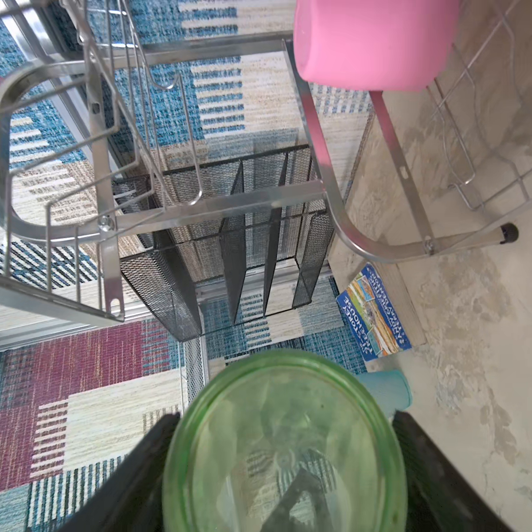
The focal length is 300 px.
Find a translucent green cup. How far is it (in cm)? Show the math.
Position in the image: (284, 455)
Endpoints: (172, 440), (397, 440)
Size in the image = 397 − 172 = 225 px
Actual size ≈ 5.7 cm
Distance from the camera = focal length × actual size ÷ size in the image = 300 × 5.7 ÷ 225 = 7.6 cm
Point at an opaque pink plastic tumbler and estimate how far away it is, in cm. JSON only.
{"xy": [366, 45], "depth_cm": 21.0}
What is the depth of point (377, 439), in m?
0.08
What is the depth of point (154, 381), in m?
0.69
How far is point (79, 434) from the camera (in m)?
0.64
